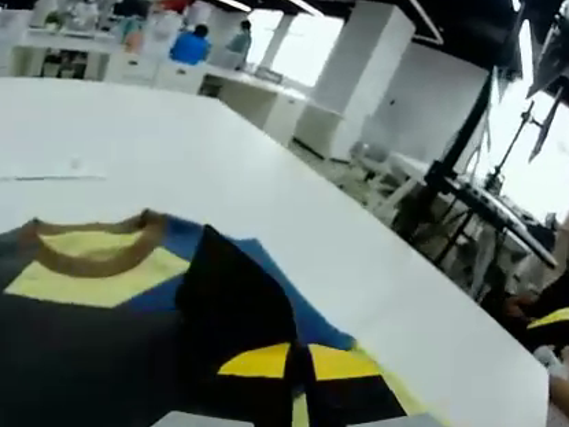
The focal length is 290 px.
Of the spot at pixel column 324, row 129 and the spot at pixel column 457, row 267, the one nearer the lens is the spot at pixel column 457, row 267.
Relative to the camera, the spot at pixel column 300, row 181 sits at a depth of 53.5 centimeters.
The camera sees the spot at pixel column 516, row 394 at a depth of 21.7 centimeters.
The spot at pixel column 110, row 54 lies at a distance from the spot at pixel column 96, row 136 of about 181.7 centimeters.
